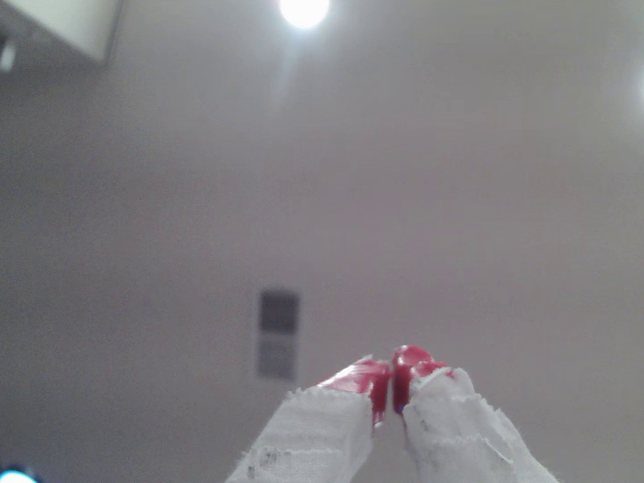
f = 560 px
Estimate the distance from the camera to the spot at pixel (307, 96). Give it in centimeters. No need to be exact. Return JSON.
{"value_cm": 109}
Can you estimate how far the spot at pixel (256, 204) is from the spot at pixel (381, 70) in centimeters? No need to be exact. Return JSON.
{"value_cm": 37}
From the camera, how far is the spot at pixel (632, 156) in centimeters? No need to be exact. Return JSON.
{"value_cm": 104}
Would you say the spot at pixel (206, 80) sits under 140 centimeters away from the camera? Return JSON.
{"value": true}
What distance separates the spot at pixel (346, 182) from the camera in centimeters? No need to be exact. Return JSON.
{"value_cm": 109}
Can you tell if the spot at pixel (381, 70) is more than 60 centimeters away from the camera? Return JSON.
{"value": true}
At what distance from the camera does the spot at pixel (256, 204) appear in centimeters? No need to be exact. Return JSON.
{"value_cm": 111}
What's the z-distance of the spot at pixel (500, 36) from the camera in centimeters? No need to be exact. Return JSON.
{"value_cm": 106}
